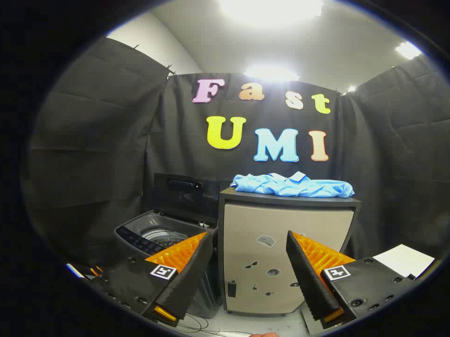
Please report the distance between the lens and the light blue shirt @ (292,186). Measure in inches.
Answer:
16.7 inches
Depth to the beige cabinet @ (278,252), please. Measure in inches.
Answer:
13.6 inches
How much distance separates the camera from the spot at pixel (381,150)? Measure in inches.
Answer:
26.5 inches
